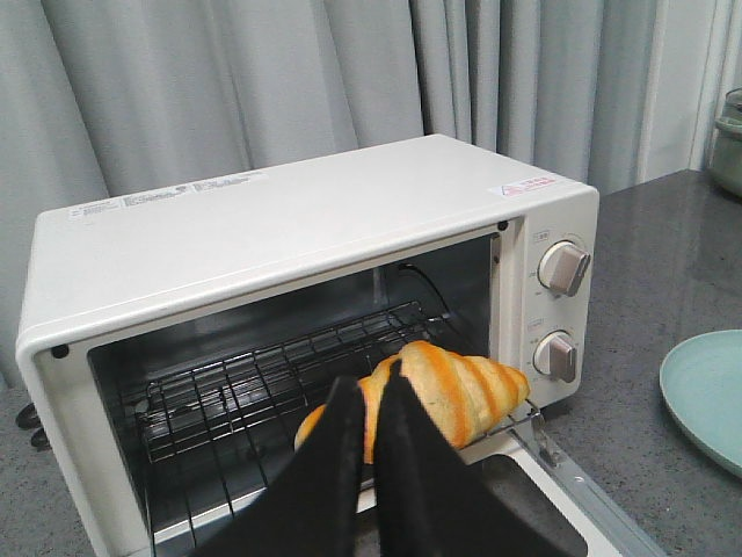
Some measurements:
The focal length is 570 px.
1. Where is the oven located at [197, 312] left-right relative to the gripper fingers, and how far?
Left: 0.09 m
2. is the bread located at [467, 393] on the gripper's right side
Yes
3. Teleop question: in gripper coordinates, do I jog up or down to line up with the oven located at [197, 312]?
Down
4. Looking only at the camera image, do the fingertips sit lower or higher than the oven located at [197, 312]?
Lower
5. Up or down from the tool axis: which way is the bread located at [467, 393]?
Down
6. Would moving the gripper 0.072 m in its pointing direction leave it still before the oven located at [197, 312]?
Yes
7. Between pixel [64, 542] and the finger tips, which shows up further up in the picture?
The finger tips
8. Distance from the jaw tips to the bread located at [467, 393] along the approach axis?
Approx. 0.19 m
